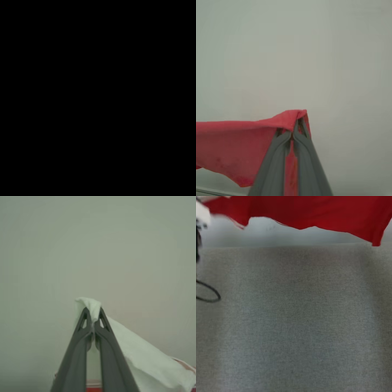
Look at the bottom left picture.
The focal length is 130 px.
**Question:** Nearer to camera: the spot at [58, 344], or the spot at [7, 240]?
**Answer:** The spot at [7, 240]

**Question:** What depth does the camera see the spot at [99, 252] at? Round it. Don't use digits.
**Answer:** Seventeen inches

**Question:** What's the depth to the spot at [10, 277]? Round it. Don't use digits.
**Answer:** Sixteen inches

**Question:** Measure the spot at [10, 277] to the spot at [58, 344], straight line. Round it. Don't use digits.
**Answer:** Eleven inches

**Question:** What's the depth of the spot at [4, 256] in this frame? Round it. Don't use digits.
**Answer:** Sixteen inches

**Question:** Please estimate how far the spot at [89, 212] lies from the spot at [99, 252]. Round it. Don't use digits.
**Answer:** Five inches

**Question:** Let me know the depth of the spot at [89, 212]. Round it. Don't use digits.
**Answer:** Sixteen inches

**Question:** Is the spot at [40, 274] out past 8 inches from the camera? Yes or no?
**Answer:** Yes

